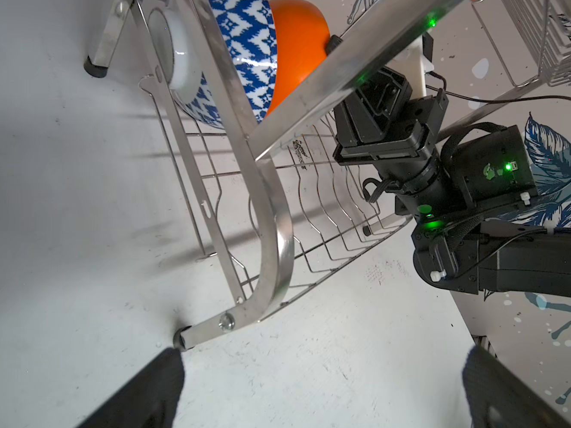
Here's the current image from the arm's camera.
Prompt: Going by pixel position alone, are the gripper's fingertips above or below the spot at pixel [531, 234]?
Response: below

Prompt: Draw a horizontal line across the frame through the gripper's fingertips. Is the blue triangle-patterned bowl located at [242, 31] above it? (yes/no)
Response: yes

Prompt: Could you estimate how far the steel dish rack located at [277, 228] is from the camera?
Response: 5.3 inches

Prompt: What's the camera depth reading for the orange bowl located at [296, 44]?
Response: 8.3 inches

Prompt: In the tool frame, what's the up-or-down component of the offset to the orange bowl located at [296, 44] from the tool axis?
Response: up by 3.3 inches

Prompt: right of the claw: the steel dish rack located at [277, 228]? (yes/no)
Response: no

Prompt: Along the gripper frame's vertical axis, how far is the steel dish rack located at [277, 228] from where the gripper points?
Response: up by 0.6 inches

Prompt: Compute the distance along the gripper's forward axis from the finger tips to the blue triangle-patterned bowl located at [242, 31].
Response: 5.9 inches

